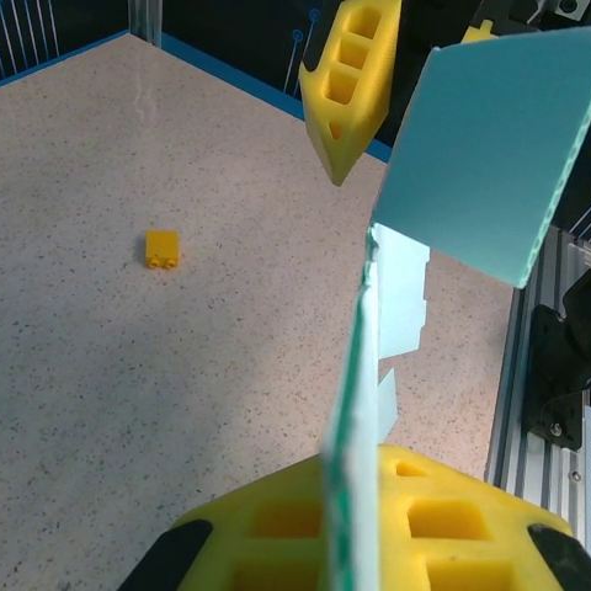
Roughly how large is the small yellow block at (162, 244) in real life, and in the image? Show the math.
Actual span ≈ 4.2 cm
Edge pixels: (162, 230), (162, 269)
Span in pixels = 269 − 230 = 39 px
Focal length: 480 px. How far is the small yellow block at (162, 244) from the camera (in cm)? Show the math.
Depth = focal length × actual span / span in pixels = 480 × 4.2 / 39 = 51.7 cm
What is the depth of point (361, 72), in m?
0.16
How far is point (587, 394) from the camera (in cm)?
58.6
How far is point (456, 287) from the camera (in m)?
0.63
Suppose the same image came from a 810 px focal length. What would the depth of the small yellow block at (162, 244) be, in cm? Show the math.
Depth = focal length × actual span / span in pixels = 810 × 4.2 / 39 = 87.2 cm
